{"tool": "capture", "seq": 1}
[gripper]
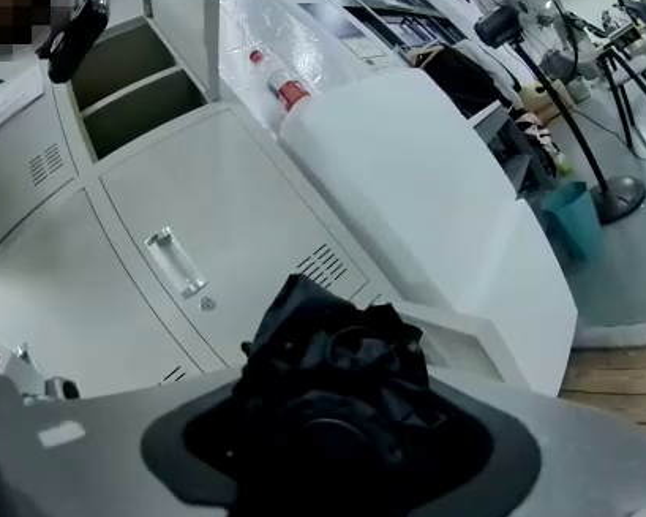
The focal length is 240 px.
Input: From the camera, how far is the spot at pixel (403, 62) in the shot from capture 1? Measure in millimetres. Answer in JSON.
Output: {"estimate_mm": 1279}
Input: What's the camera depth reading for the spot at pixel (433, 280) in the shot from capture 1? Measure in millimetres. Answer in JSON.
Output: {"estimate_mm": 386}
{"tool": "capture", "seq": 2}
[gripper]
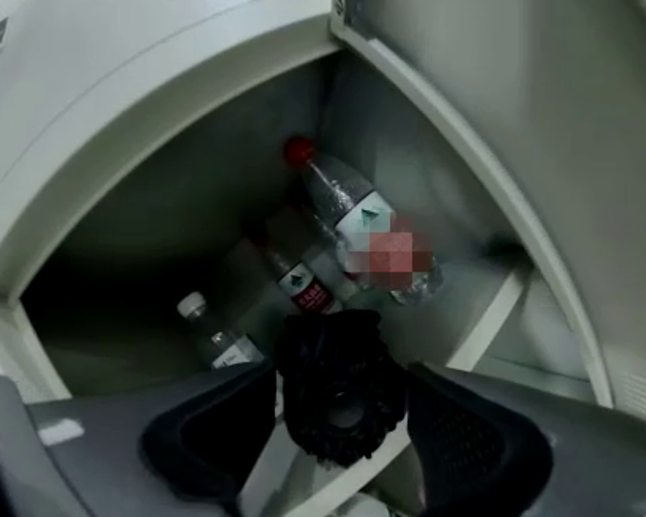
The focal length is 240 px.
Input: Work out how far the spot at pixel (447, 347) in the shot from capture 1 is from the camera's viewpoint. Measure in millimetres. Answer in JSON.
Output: {"estimate_mm": 245}
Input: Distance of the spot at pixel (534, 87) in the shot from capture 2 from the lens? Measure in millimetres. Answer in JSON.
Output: {"estimate_mm": 55}
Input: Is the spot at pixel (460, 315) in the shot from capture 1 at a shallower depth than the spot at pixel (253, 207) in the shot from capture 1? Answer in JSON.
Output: {"estimate": true}
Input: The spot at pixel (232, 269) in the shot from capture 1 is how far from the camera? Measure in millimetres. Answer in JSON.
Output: {"estimate_mm": 339}
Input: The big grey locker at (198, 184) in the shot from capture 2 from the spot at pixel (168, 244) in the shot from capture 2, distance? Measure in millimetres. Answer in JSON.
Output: {"estimate_mm": 94}
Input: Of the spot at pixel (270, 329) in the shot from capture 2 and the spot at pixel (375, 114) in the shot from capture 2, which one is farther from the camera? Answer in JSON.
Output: {"estimate": "spot at pixel (270, 329) in the shot from capture 2"}
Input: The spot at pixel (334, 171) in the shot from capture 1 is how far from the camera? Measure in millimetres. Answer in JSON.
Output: {"estimate_mm": 383}
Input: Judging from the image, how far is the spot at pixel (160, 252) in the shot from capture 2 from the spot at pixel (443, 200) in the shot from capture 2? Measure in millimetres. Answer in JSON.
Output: {"estimate_mm": 304}
